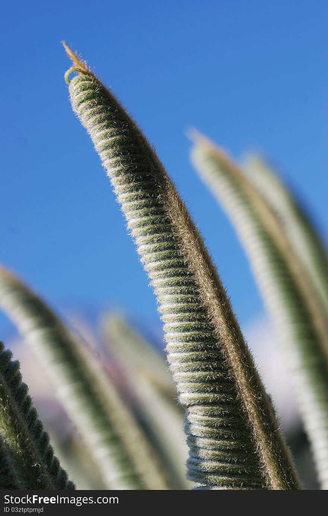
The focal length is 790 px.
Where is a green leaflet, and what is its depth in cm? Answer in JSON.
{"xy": [189, 307], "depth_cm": 16.6}
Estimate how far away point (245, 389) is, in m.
0.163
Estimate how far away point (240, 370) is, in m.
0.162
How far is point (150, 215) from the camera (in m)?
0.168
